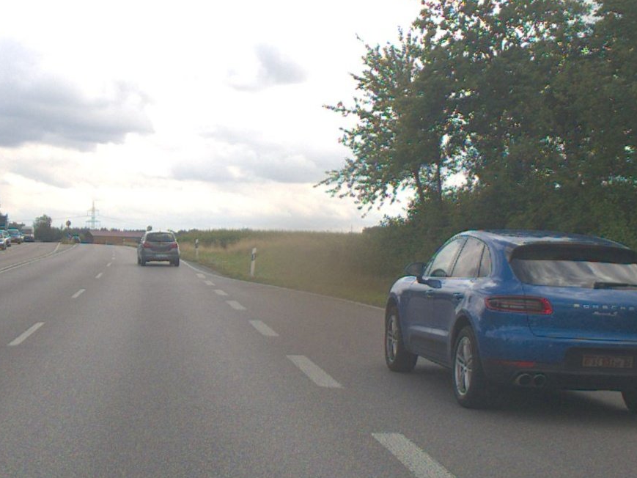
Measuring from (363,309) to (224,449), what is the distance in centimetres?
1721

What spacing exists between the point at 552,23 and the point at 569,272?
25.2m

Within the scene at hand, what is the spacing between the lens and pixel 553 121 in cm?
3281

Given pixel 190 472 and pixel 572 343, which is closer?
pixel 190 472

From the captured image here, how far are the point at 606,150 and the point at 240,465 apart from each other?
2530 cm

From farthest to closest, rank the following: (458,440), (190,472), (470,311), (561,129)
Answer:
(561,129) > (470,311) > (458,440) > (190,472)

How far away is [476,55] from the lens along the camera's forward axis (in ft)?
122

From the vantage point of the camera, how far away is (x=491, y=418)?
10300 mm

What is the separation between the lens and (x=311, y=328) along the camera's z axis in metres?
19.5

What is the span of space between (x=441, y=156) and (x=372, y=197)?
492cm

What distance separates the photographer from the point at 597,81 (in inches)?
1207

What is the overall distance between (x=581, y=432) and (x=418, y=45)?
33.4m

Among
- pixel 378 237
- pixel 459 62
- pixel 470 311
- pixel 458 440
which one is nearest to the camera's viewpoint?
pixel 458 440

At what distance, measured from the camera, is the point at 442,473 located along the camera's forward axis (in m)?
7.82

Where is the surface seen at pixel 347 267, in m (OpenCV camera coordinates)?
(1.01, 0.98, 41.97)

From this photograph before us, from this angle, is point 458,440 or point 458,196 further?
point 458,196

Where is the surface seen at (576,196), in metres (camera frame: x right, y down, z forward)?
(6.98, -1.12, 33.28)

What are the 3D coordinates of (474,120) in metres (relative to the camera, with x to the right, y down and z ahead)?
(4.94, -3.60, 38.50)

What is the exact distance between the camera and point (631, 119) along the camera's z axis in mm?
30958

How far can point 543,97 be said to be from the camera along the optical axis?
3355cm

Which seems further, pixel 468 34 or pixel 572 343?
pixel 468 34

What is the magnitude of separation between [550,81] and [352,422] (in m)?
26.4

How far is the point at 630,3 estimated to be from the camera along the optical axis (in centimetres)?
2423
